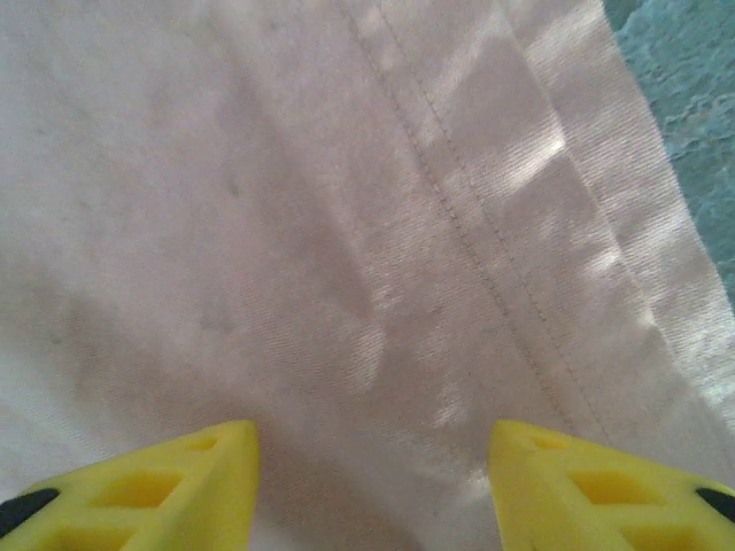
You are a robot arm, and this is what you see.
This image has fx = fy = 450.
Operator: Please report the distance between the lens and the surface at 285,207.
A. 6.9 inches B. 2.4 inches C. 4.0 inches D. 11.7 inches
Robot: C
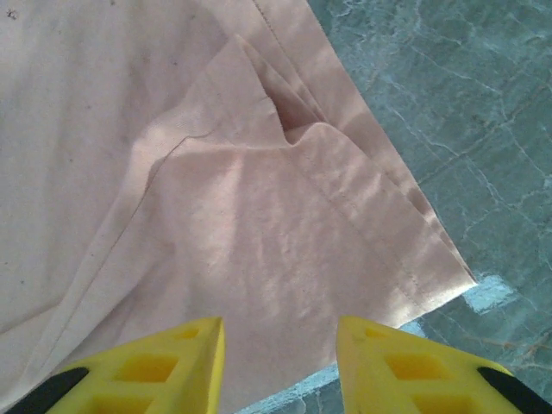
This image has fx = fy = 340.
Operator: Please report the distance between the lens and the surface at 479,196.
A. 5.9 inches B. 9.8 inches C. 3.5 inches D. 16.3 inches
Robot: A
